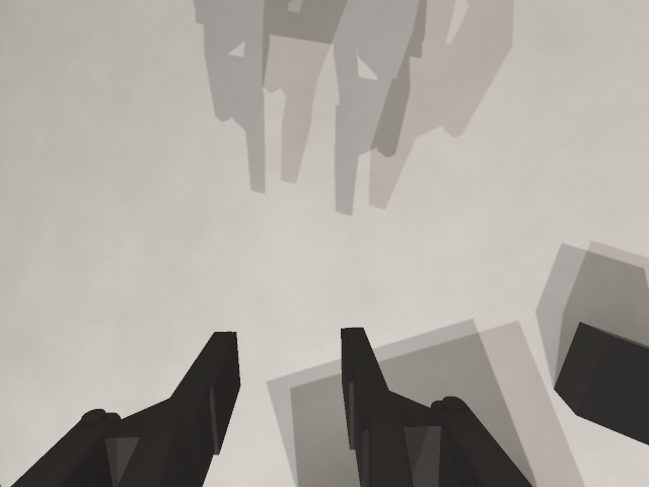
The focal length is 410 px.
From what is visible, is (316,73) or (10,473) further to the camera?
(10,473)

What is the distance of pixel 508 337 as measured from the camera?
181mm

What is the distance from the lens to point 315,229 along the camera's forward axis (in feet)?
0.680

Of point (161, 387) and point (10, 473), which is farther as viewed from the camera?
point (10, 473)

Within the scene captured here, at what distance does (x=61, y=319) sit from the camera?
0.250 metres

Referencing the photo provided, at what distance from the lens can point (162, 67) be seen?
23.7 centimetres

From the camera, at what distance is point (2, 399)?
0.261 m

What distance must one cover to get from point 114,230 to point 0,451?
0.532ft

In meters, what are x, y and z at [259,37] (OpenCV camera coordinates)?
(-0.035, -0.111, 0.221)

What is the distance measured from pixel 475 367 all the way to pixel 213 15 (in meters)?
0.229

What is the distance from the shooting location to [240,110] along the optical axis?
22.2 centimetres

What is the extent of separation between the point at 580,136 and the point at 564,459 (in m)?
0.137

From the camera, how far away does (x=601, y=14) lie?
0.176 m

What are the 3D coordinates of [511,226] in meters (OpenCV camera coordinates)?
(0.083, -0.007, 0.182)

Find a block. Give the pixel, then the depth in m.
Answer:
[607,381], 0.143 m

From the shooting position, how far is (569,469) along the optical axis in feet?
0.565

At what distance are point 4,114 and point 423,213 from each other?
27.8 cm

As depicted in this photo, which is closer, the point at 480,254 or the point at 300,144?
the point at 480,254
